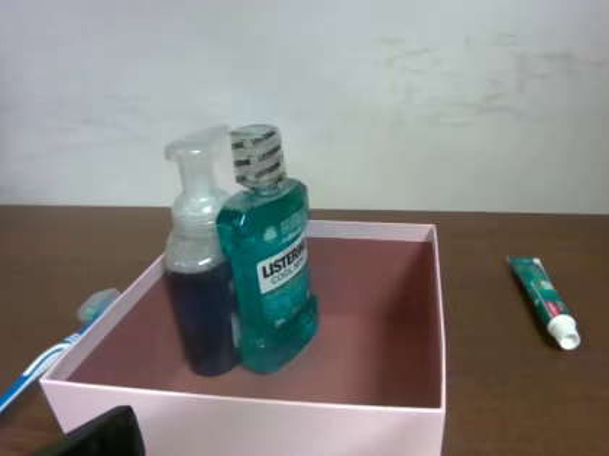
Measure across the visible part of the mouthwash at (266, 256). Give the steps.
Physical span ≈ 17.7 cm
Edge pixels: (255, 125), (276, 370)
Span in the image = √((276 - 255)² + (370 - 125)²) = 246 px
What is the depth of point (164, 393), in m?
0.21
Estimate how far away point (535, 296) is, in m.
0.42
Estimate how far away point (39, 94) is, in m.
0.58
